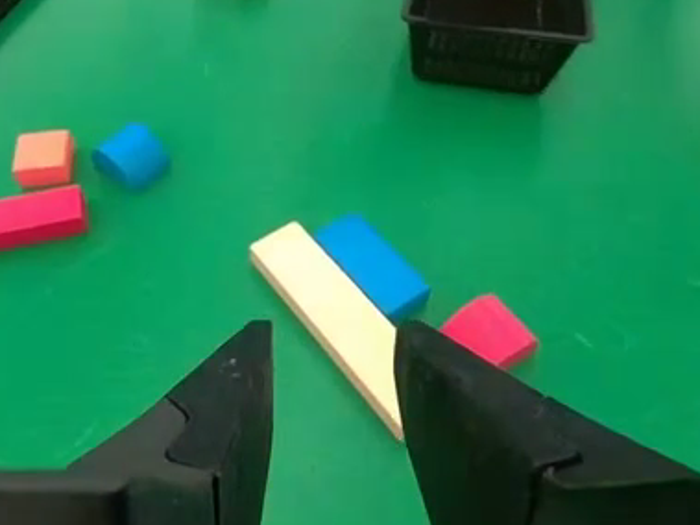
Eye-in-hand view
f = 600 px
Is the spot at pixel (x=398, y=67) more than 610 mm from where the picture was taken? Return a boolean. false
Is the spot at pixel (x=139, y=124) more than 500 mm from where the picture was taken? Return a boolean. false
Is the spot at pixel (x=675, y=113) more than 800 mm from where the picture was taken? Return a boolean. false
Is the spot at pixel (x=591, y=403) more than 200 mm from where the picture was taken? Return a boolean. true
Is the spot at pixel (x=229, y=470) more than 40 mm from where the picture was taken? Return a boolean. true
Is the spot at pixel (x=322, y=102) more than 200 mm from where the picture was taken? Return a boolean. true
depth of the spot at pixel (x=309, y=195)
Measure in millimetres. Tell me briefly. Somewhere near 345 mm.
Distance, the spot at pixel (x=675, y=113) to the spot at pixel (x=309, y=195) (millimetres)? Tell me briefly. Estimated: 240 mm.
